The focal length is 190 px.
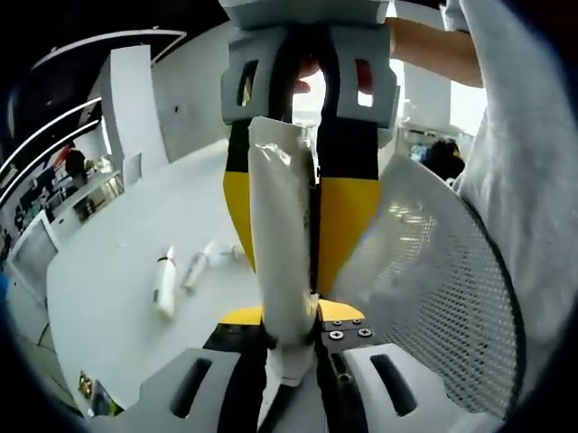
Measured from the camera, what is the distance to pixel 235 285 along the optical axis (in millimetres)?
308

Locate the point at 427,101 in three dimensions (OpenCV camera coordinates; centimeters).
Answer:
(154.0, -131.2, 148.5)

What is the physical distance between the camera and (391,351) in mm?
51

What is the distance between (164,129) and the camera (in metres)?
2.80

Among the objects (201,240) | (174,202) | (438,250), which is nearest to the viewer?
(438,250)

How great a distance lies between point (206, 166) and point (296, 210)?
990 mm

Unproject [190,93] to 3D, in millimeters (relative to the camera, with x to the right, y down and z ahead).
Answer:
(-1683, -2019, 2337)

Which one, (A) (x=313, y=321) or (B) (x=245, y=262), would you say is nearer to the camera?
(A) (x=313, y=321)

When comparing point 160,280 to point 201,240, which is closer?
point 160,280

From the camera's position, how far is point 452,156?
97.5cm

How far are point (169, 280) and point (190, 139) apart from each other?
10.827 ft

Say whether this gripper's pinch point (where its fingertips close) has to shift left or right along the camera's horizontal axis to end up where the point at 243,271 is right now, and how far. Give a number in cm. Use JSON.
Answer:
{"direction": "left", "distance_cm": 8.8}

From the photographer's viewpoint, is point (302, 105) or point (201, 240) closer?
point (201, 240)

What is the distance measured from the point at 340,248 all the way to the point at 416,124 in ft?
7.83

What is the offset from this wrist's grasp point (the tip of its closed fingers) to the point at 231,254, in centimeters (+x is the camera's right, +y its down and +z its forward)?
(-11.2, 2.2, 21.9)

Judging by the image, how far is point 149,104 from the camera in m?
1.89

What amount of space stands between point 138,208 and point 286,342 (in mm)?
821

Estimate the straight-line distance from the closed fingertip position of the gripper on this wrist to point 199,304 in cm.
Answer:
23.7

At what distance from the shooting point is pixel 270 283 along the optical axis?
2.51 inches

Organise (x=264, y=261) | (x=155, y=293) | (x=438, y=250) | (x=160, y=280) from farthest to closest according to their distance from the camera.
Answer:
(x=160, y=280) > (x=155, y=293) > (x=438, y=250) > (x=264, y=261)

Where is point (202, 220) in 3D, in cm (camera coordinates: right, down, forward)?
(-24.5, 1.1, 48.3)

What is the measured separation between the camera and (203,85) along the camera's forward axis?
222.5 cm

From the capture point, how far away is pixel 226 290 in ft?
0.98

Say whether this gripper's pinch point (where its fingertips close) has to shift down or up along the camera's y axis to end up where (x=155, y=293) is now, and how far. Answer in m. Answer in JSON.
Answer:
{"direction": "down", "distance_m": 0.079}

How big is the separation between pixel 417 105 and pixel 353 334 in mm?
2433

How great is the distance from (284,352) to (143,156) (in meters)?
3.15

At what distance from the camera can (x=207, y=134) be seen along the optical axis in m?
2.69
